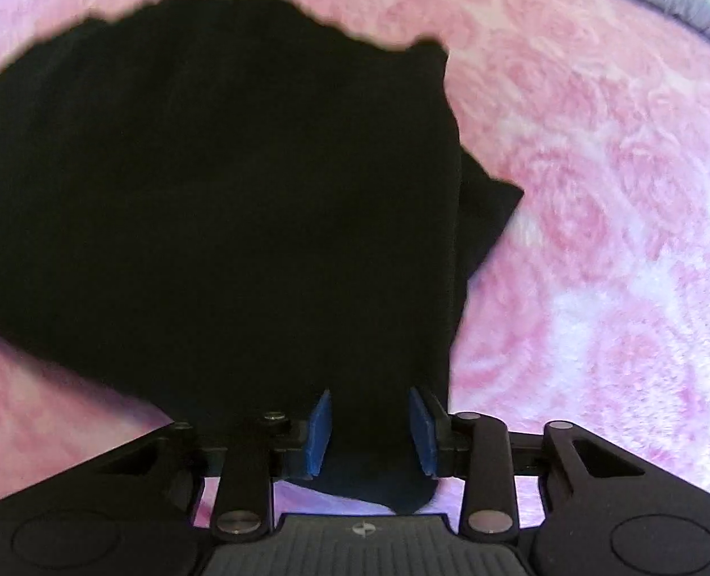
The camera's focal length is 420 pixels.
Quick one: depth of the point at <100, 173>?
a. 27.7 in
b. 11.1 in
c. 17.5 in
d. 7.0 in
d
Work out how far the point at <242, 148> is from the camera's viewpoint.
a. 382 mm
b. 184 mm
b
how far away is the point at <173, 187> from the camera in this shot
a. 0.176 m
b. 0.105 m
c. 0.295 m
a
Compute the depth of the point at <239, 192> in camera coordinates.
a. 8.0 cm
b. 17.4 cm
b
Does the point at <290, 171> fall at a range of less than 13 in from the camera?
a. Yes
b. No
a
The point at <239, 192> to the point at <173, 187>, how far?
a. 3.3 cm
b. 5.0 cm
a
